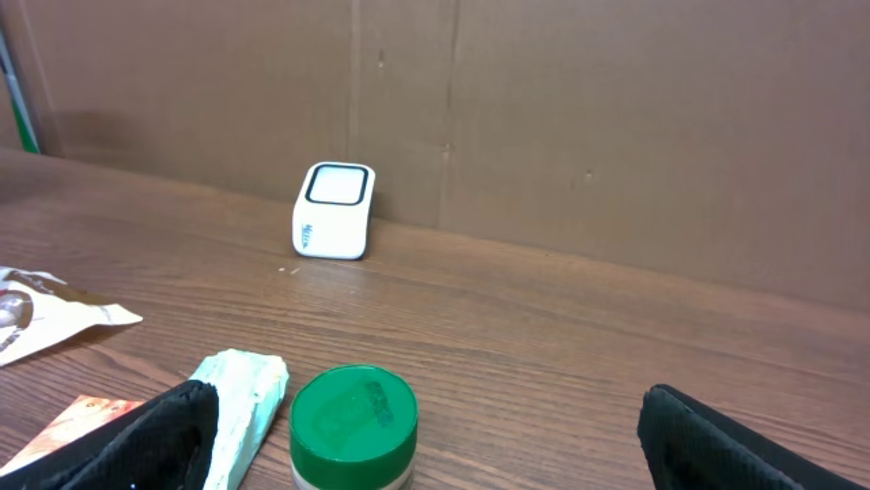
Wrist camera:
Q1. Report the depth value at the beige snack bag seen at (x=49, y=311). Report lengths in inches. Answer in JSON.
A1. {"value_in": 14.2}

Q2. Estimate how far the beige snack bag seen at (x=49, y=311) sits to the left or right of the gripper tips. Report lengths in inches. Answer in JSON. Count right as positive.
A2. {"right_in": -12.5}

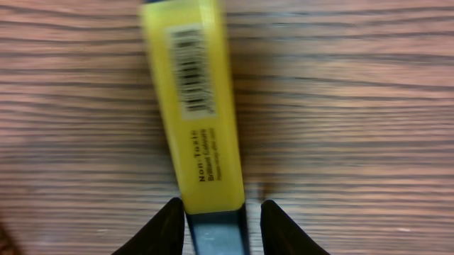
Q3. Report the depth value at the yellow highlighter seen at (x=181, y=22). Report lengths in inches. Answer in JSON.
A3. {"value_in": 2.7}

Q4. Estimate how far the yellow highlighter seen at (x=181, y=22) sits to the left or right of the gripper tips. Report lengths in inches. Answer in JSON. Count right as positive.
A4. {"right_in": -0.5}

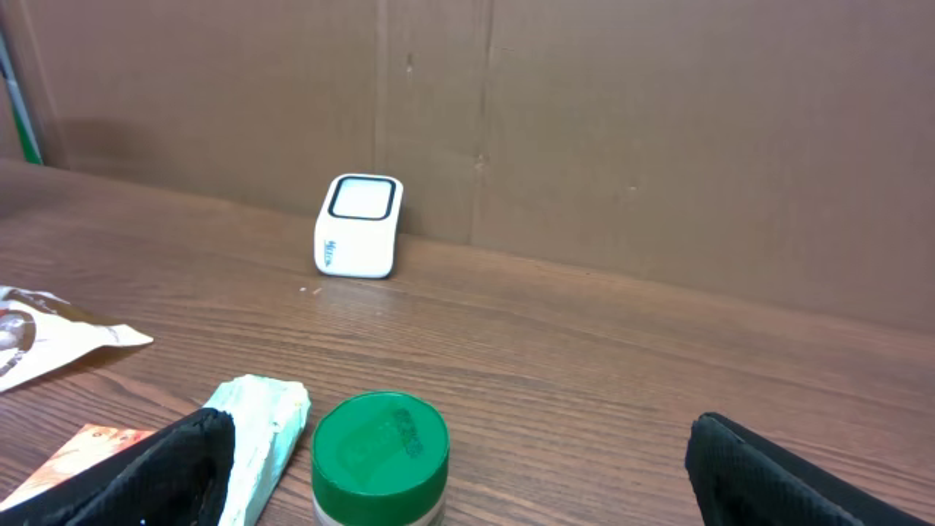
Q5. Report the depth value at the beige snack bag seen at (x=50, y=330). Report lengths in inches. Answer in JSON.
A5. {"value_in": 14.2}

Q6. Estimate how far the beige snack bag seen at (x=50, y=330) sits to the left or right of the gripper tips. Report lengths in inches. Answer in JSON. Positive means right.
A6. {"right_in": -12.6}

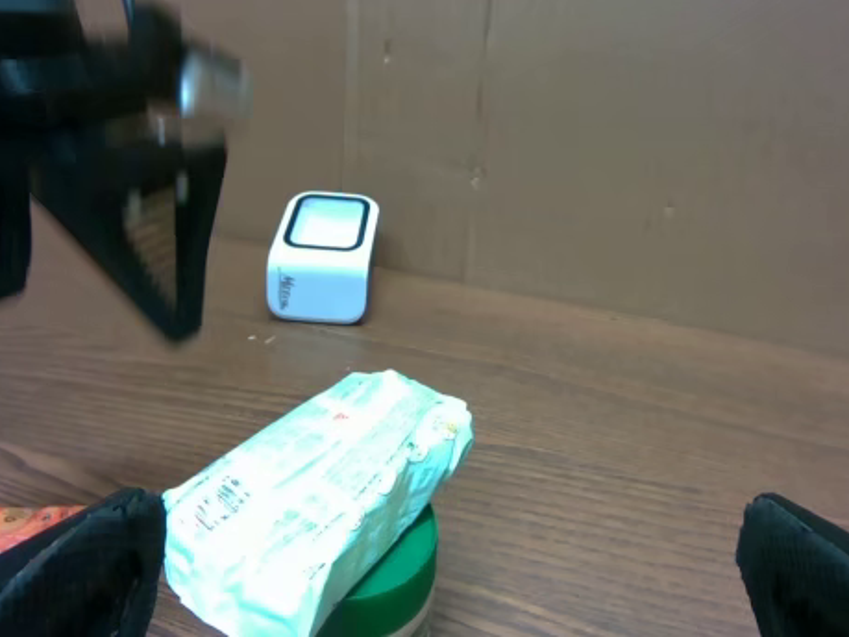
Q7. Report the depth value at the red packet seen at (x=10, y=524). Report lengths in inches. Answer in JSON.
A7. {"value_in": 11.1}

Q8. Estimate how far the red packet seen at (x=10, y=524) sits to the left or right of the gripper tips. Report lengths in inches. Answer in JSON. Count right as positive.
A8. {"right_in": -8.4}

